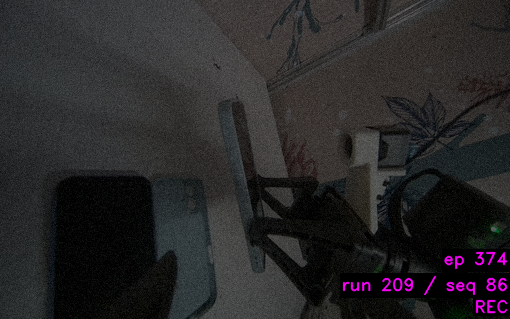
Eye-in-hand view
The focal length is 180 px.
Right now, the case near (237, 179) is 0.059 meters from the gripper tips.
